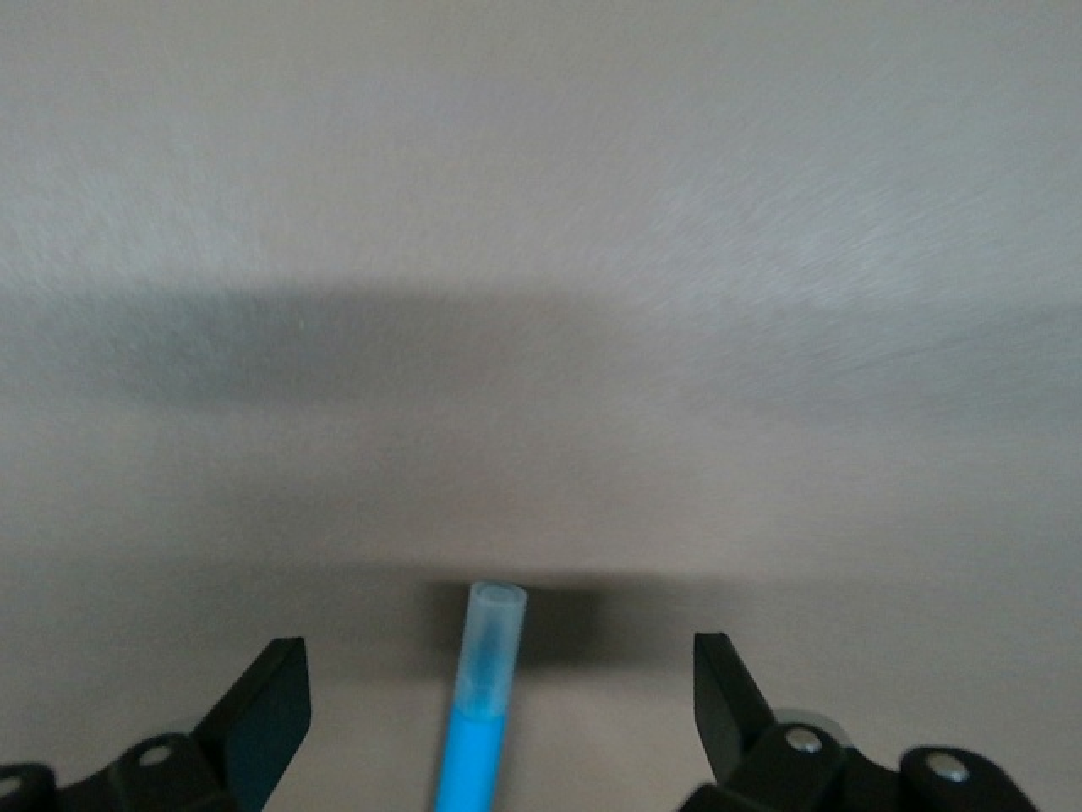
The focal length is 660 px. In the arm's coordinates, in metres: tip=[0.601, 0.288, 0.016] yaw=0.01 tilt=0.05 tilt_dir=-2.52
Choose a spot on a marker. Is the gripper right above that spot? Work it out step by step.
Marker: pixel (474, 719)
Where the gripper would land: (505, 628)
Gap right in the image ≈ -0.008 m
Gap up in the image ≈ -0.024 m
Image right, in the arm's axes = (cos(yaw), sin(yaw)) = (cos(0.01), sin(0.01)) = (1.000, 0.010)
Image up, in the arm's axes = (-sin(yaw), cos(yaw)) = (-0.010, 1.000)
Move = gap right × image right + gap up × image up = -0.008 × (1.000, 0.010) + (-0.024) × (-0.010, 1.000) = (-0.008, -0.024) m
Goal = tip + move = (0.601, 0.288) + (-0.008, -0.024) = (0.593, 0.264) m
Length of the move = √((-0.008)² + (-0.024)²) = 0.025 m
Lined up (within 0.02 m)? 0.025 ≥ 0.02, so no
